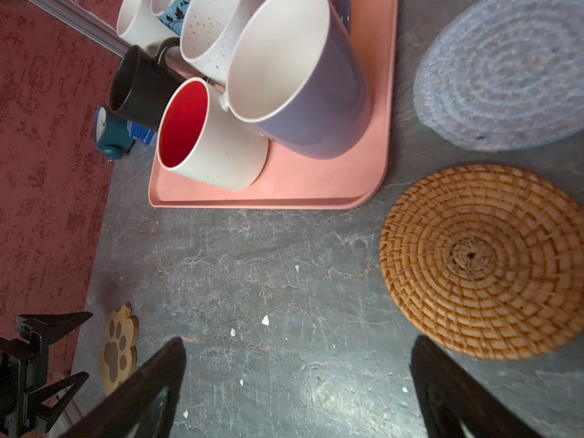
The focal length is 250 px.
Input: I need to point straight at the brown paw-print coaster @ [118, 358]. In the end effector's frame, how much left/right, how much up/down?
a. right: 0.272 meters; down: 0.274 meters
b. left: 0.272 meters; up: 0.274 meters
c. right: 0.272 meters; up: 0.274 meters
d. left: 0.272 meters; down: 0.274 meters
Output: d.
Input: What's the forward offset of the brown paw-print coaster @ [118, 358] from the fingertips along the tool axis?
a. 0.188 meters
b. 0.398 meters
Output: a.
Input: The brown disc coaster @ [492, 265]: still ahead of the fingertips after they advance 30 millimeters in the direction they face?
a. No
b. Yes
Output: b.
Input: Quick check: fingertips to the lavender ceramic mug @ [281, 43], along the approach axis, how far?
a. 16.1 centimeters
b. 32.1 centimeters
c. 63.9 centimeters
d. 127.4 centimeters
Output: a.
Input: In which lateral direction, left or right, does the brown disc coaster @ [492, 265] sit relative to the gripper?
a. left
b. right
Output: b.
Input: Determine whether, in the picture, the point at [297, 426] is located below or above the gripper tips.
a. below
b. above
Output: a.
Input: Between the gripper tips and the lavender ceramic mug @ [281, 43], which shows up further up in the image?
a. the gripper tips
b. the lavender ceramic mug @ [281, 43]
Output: b.
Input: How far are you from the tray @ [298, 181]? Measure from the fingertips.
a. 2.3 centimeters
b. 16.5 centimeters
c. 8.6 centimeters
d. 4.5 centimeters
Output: b.
